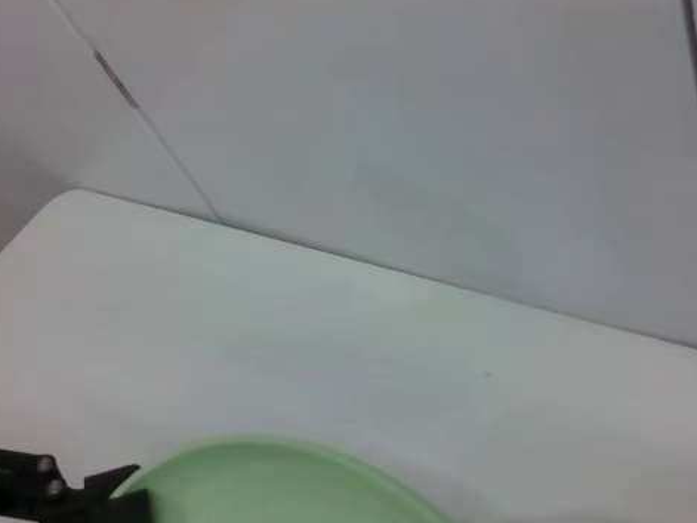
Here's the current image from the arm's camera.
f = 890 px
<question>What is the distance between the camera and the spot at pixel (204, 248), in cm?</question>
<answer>The camera is 69.2 cm from the spot at pixel (204, 248).</answer>
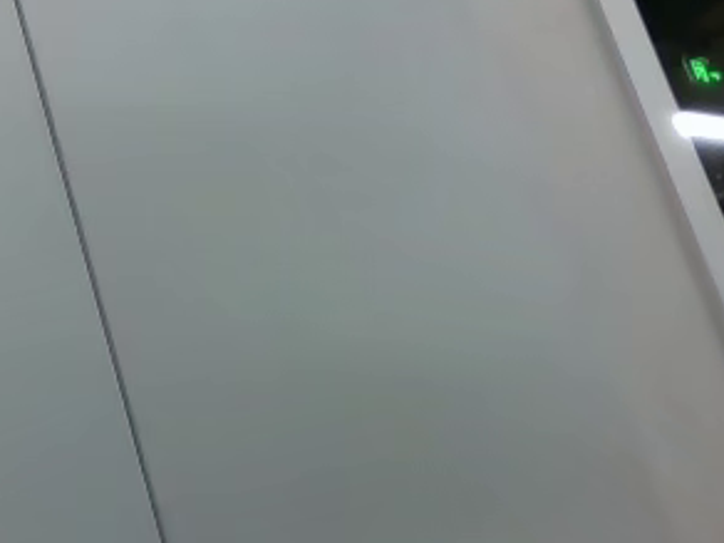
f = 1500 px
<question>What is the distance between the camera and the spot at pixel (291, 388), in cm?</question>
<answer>The camera is 71.2 cm from the spot at pixel (291, 388).</answer>
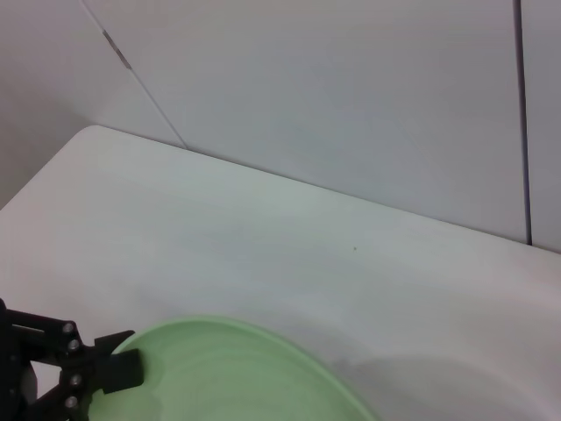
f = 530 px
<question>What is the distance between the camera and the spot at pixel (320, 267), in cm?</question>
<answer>The camera is 46.5 cm from the spot at pixel (320, 267).</answer>
